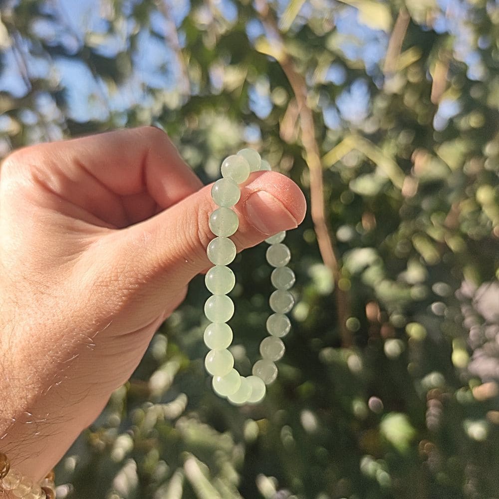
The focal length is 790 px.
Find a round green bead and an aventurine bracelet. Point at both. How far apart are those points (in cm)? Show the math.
Round green bead: at (219, 308), depth ≈ 21.7 cm
Aventurine bracelet: at (226, 284), depth ≈ 21.5 cm
Difference across the image ≈ 0.7 cm
Depth difference = 21.7 - 21.5 = 0.2 cm
Straight-line distance = √(difference across the image² + depth difference²) = √(0.7² + 0.2²) = 0.7 cm
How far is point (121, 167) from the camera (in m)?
0.273
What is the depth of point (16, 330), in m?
0.222
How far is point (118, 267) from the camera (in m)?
0.213
